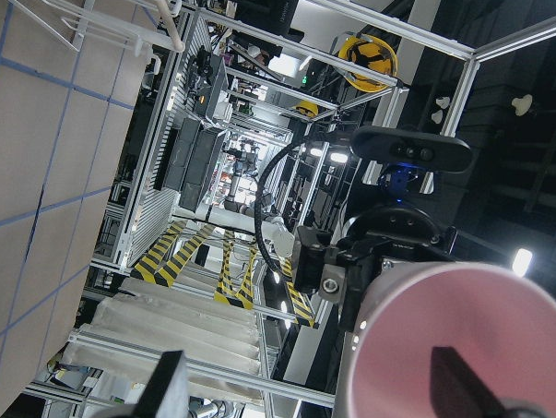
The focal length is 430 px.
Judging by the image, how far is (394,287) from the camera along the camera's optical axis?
20.1 centimetres

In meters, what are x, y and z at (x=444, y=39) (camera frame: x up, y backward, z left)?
(0.495, -1.249, -0.487)

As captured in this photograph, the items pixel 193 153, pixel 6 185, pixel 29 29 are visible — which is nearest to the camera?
pixel 29 29

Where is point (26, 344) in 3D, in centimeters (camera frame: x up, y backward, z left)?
(-30.4, -95.1, 56.4)

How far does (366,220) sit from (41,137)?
631mm

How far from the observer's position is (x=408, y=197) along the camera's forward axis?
32.3cm

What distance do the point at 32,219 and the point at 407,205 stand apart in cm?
72.4

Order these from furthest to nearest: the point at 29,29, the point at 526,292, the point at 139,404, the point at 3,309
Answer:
1. the point at 3,309
2. the point at 29,29
3. the point at 526,292
4. the point at 139,404

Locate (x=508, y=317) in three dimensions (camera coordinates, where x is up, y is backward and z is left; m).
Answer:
(-0.049, -0.192, -0.103)

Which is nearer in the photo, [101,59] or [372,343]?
[372,343]

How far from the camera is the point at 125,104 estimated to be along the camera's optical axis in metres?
1.141

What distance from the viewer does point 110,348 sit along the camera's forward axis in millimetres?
1450

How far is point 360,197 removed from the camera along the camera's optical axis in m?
0.337

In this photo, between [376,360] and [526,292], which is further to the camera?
[376,360]

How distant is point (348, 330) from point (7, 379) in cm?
97.3

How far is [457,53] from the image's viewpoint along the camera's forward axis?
126.1cm

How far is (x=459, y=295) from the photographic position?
202 mm

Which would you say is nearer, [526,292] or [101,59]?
[526,292]

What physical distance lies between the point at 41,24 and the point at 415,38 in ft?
3.311

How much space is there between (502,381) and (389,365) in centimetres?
5.0

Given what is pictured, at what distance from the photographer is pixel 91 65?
82.7 centimetres

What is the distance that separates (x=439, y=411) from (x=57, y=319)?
119.9cm

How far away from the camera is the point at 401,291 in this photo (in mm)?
201
